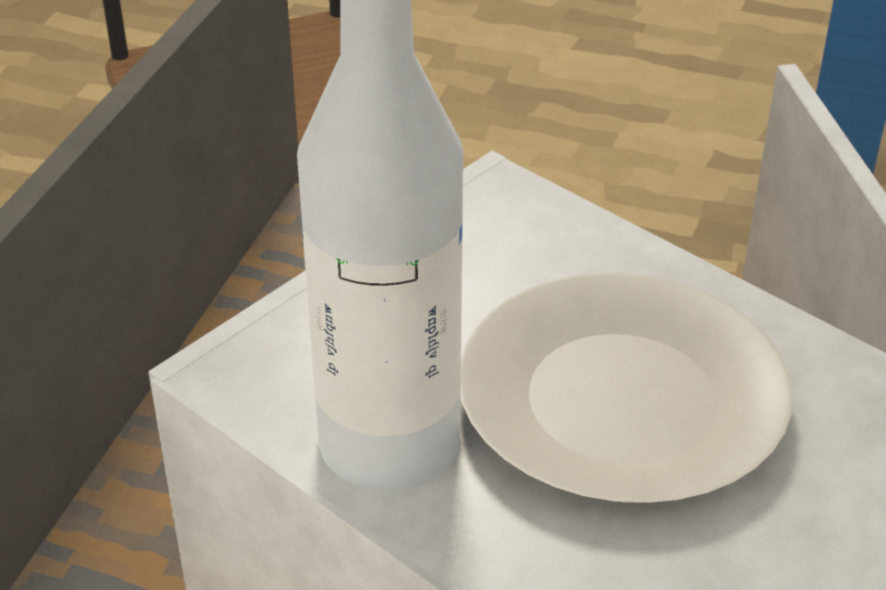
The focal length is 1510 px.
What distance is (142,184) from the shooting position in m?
1.17

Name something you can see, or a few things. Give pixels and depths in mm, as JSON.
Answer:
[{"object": "plate", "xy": [625, 387], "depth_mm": 836}]

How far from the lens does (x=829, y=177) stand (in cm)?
103.5

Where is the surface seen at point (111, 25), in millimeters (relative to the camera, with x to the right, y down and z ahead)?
(-538, -438, 2452)

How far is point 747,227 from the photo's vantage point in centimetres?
290.4

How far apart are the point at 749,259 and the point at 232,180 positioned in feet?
1.49

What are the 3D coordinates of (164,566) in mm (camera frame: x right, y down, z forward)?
(-205, 200, 1114)

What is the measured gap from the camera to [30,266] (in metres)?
1.03

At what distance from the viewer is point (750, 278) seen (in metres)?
1.21

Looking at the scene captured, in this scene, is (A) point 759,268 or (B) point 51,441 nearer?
(B) point 51,441

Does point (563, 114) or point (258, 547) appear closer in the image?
point (258, 547)

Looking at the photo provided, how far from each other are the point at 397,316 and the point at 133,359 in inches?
21.98

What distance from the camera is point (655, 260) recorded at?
0.93 m

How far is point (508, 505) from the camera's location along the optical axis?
77.5 cm

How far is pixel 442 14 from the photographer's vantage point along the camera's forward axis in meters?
3.52

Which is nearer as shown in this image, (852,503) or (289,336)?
(852,503)

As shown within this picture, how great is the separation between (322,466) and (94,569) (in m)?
0.39

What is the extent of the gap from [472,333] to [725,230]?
6.943ft
